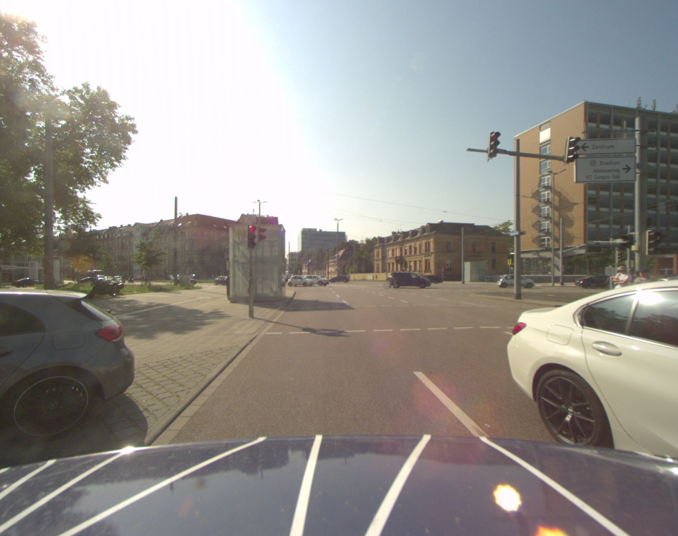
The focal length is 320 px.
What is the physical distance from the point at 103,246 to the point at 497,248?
3153 inches

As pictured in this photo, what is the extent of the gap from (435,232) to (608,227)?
3647 cm

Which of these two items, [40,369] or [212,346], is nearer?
[40,369]

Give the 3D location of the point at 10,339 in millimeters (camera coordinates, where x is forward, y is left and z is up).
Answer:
(2620, 2902, -633)

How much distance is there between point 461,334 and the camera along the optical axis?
830 cm

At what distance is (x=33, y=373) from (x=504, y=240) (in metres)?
89.0

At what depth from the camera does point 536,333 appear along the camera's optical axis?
10.8 feet

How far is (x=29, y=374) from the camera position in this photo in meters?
2.62

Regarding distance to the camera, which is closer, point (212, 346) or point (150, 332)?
point (212, 346)

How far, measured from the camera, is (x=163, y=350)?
22.4 feet

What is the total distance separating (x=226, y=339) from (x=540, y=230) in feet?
289

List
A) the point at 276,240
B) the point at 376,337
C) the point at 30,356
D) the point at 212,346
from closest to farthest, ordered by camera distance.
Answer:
the point at 30,356, the point at 212,346, the point at 376,337, the point at 276,240

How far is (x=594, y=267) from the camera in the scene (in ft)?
230

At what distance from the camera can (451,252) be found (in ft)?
250

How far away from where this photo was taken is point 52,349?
9.38ft

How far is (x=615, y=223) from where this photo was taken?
74.4 metres

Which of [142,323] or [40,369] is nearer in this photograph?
[40,369]

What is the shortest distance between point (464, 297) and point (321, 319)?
14830mm

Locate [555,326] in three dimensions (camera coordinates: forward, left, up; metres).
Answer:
(3.53, -2.28, -0.62)

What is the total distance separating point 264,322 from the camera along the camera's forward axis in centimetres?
1075

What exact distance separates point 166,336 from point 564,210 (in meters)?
88.4

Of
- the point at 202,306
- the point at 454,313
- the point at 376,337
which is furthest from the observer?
the point at 202,306

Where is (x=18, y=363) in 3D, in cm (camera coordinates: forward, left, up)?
(262, 283, -85)
